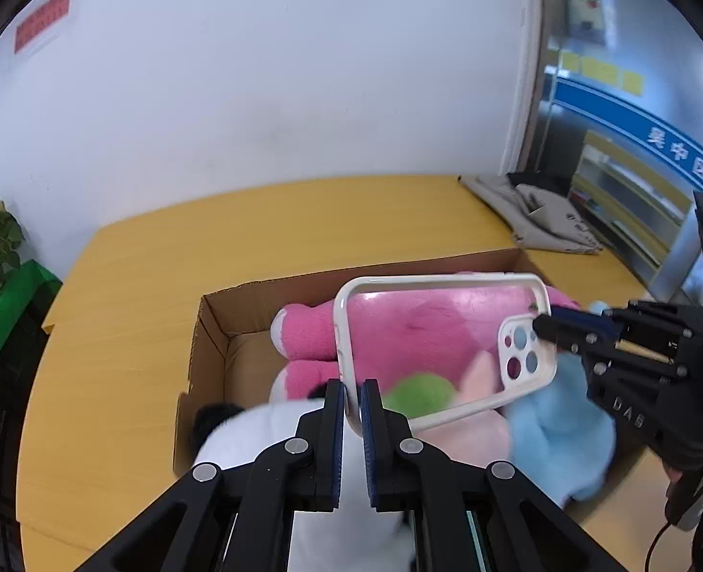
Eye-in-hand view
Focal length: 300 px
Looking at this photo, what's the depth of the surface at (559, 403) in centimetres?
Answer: 18.0cm
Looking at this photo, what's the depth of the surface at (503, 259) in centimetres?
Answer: 40.3cm
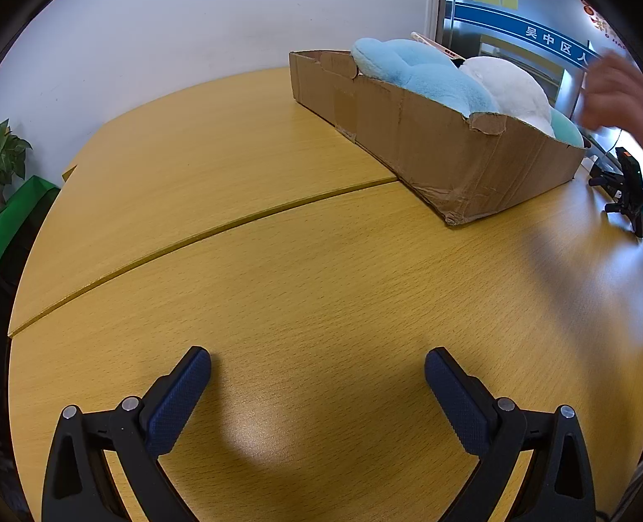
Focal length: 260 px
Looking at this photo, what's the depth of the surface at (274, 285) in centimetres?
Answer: 14.3cm
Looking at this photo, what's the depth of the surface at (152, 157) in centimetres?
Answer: 25.7cm
